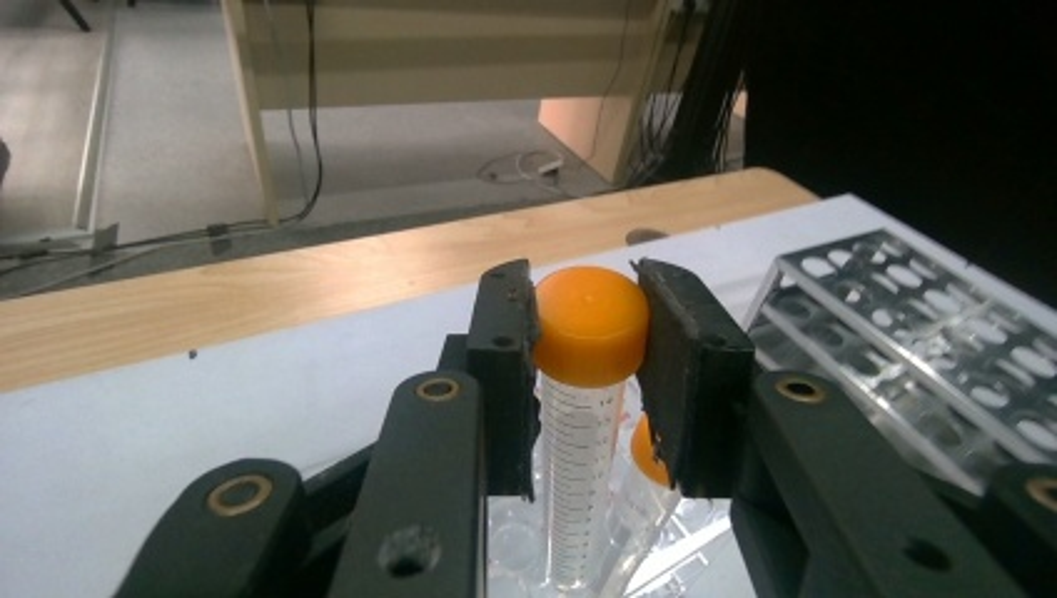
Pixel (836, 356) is 1.7 inches above the tabletop.
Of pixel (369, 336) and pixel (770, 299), pixel (770, 299) is higher.
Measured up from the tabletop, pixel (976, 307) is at 2.9 inches.
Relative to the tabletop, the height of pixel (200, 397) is 0.0 inches.
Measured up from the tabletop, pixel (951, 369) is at 2.9 inches.
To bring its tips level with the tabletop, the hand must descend 6.2 inches.
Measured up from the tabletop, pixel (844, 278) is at 2.9 inches.
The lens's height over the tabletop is 9.1 inches.
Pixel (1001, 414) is 2.9 inches above the tabletop.
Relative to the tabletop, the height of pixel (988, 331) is 2.9 inches.
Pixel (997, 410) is 2.9 inches above the tabletop.
